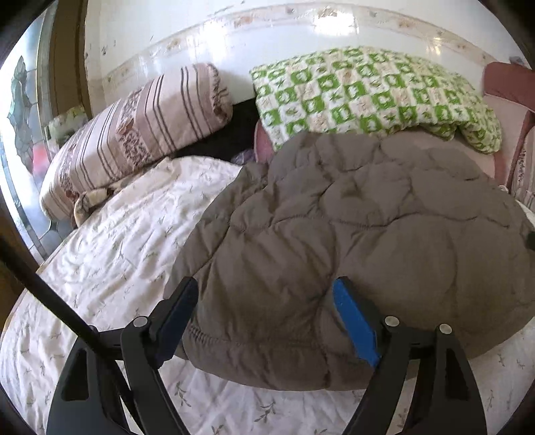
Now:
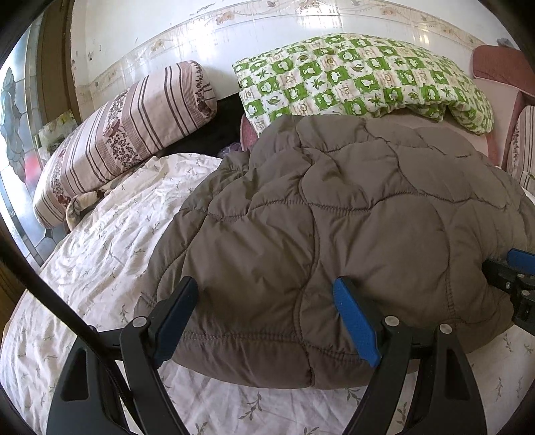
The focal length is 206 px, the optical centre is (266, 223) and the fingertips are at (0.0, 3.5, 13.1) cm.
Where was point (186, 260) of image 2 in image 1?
[212, 270]
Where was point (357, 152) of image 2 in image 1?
[374, 173]
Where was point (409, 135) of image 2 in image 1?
[422, 157]
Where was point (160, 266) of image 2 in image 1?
[185, 275]
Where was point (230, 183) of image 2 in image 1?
[252, 196]
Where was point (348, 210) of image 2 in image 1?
[366, 227]
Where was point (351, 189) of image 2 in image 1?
[369, 207]
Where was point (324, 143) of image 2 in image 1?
[343, 162]
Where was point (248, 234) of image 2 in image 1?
[272, 246]
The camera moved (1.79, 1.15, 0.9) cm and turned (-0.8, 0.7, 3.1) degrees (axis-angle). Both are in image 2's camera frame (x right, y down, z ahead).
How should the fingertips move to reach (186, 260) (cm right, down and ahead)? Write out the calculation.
Same point in image 1: (212, 270)
Lens distortion: too large to triangulate
Depth by eye ≈ 13.7 cm
Right of the camera ≈ -5.7 cm
Down from the camera ≈ 2.6 cm
Offset = (right, down, depth) − fingertips = (-5.7, 2.6, 13.7) − (0.0, 3.5, 13.1) = (-5.7, -0.9, 0.6) cm
Between the fingers? no
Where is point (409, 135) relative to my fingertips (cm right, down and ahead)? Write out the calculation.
Same point in image 1: (422, 157)
Lens distortion: too large to triangulate
Depth by eye ≈ 20.1 cm
Right of the camera ≈ 18.6 cm
Down from the camera ≈ -11.5 cm
Offset = (right, down, depth) − fingertips = (18.6, -11.5, 20.1) − (0.0, 3.5, 13.1) = (18.6, -15.0, 7.0) cm
Between the fingers? no
